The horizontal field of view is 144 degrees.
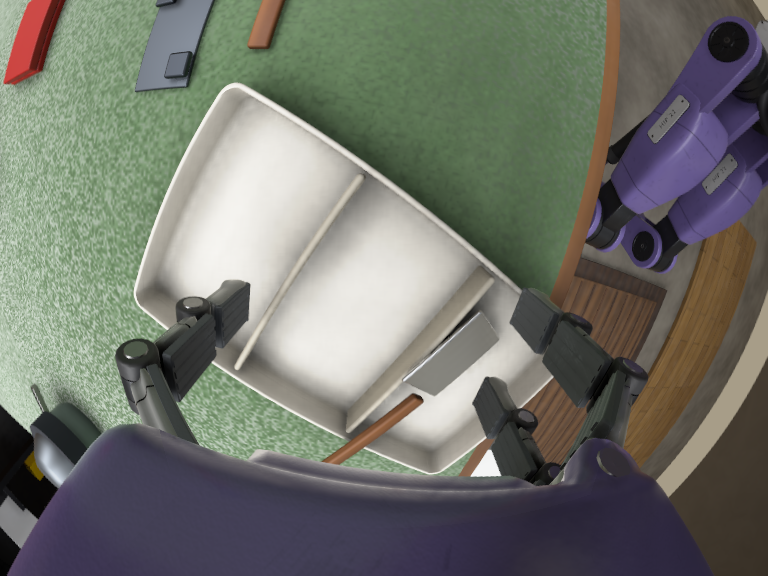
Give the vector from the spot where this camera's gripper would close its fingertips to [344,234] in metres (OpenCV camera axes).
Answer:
(-0.019, -0.050, 0.024)

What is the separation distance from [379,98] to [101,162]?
0.209 meters

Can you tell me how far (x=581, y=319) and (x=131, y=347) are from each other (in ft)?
0.535

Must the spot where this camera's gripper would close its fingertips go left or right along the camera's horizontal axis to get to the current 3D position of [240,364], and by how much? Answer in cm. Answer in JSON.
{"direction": "left", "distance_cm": 8.6}

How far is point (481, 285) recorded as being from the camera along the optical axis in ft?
0.521

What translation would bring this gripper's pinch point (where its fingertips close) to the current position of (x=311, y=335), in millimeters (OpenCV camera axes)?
(-44, 11, 47)

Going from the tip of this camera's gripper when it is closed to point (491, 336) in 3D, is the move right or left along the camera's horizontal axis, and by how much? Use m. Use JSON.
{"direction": "right", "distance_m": 0.071}

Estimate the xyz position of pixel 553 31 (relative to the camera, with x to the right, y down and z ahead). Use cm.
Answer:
(10.9, -16.5, 12.5)

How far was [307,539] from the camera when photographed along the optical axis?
20 millimetres

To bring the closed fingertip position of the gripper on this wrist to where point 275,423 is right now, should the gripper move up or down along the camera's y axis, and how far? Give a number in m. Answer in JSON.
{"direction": "down", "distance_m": 0.093}

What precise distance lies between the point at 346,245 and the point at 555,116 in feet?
0.503

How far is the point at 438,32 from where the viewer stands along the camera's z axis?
0.428 ft

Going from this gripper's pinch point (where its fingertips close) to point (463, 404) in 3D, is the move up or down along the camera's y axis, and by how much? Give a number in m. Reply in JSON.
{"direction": "down", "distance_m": 0.069}

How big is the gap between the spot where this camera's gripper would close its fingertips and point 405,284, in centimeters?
4.5

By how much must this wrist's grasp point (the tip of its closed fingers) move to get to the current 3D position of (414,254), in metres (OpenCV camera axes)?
(0.021, -0.039, 0.029)

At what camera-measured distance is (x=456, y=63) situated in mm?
138

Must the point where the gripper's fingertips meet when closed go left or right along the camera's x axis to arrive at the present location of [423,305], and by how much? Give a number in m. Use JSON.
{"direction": "right", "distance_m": 0.027}

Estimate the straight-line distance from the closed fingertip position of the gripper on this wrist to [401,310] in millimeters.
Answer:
44

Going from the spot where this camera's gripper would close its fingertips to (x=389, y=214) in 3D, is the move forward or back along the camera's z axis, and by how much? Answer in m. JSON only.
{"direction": "forward", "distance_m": 0.021}

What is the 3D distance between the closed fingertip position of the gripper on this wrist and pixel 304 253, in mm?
52
